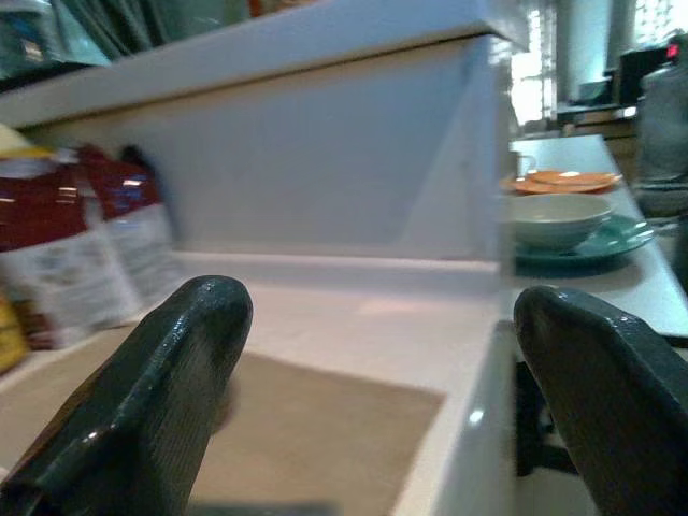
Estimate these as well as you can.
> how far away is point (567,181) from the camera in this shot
Around 97.3 centimeters.
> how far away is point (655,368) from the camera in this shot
Around 6.3 centimeters.
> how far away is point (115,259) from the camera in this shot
Around 42.4 centimeters.
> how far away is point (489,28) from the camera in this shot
Around 29.5 centimeters.
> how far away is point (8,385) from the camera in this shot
Around 34.0 centimeters.
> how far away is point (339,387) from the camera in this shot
Around 28.2 centimeters.
